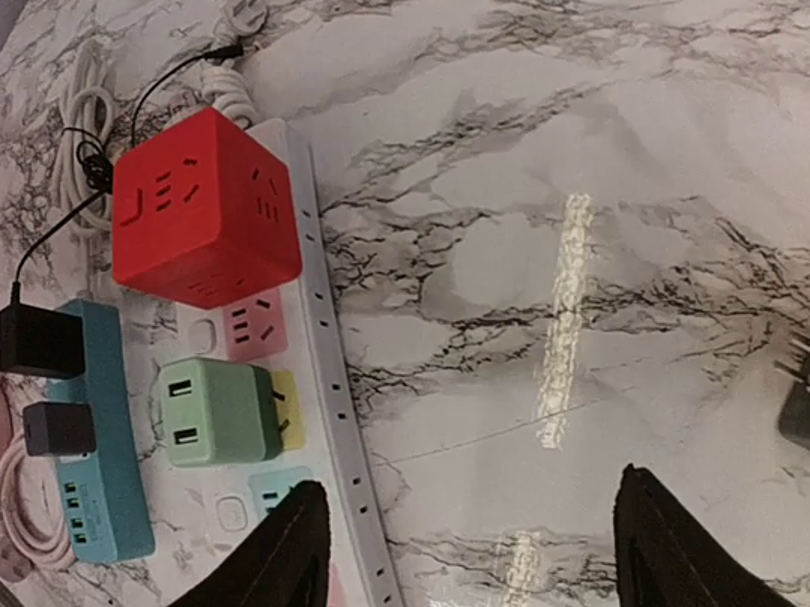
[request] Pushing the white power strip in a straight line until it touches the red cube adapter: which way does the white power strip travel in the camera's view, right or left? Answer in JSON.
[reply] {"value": "left"}
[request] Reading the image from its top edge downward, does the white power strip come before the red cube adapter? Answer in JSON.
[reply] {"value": "no"}
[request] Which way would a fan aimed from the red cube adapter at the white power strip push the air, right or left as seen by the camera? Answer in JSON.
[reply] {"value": "right"}
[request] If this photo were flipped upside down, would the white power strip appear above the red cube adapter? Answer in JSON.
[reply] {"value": "yes"}
